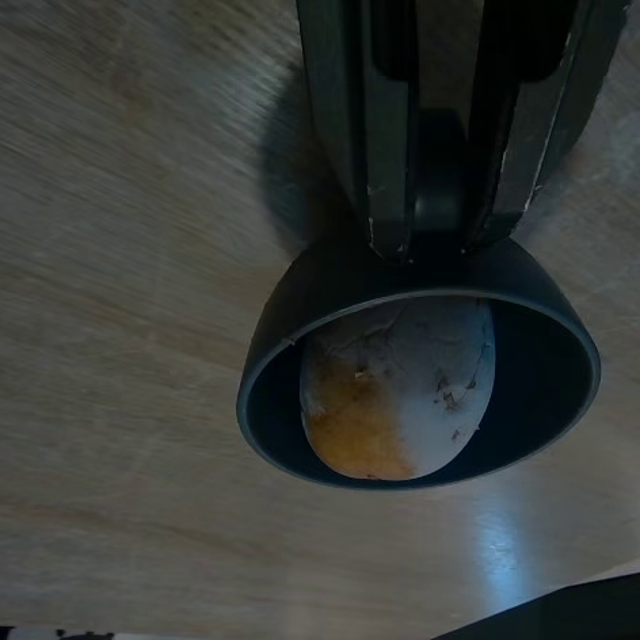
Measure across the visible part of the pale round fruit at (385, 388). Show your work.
Real span: about 5.0 cm
Endpoints: (300, 388), (491, 388)
Span in pixels = 491 - 300 = 191 px
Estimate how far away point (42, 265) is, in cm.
16.6
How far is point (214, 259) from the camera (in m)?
0.170
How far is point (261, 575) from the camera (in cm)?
42.3
